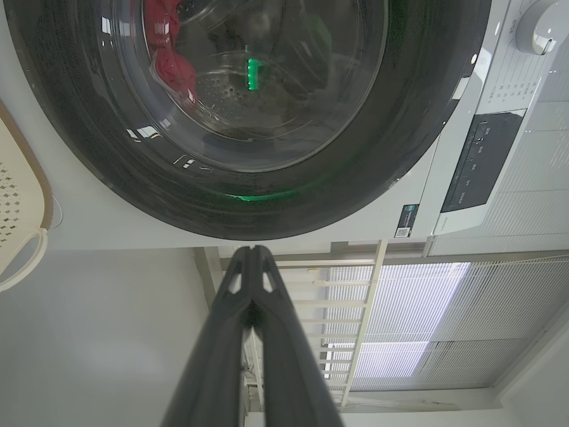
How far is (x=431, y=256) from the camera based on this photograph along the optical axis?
1.824 m

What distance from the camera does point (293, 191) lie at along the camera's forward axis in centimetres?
38.6

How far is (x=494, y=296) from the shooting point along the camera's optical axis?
2.034m

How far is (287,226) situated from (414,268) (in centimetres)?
168.9

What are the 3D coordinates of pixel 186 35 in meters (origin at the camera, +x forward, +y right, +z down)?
(0.381, -0.136, -0.249)

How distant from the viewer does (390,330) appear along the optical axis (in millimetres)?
2247

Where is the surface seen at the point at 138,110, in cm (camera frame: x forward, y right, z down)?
(33.8, -18.1, -12.8)

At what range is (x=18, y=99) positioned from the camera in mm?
323

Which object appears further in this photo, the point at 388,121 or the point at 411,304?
the point at 411,304

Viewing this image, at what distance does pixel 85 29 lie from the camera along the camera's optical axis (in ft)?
0.869

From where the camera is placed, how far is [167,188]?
36.0 centimetres

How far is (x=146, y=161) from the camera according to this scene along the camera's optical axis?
13.42 inches

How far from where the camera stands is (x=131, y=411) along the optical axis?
823 mm

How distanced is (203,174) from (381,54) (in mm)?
252

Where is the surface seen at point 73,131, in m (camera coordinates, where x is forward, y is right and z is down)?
(0.305, -0.246, -0.095)

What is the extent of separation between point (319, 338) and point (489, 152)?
2.010m

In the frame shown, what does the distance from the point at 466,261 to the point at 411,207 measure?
5.486 feet

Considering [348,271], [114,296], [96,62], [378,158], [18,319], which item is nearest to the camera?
[96,62]

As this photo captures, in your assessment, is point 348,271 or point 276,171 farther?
point 348,271

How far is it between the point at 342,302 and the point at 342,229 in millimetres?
1583

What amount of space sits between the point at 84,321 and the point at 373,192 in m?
0.712

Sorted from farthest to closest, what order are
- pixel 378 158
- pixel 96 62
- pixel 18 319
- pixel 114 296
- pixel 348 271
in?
1. pixel 348 271
2. pixel 114 296
3. pixel 18 319
4. pixel 378 158
5. pixel 96 62
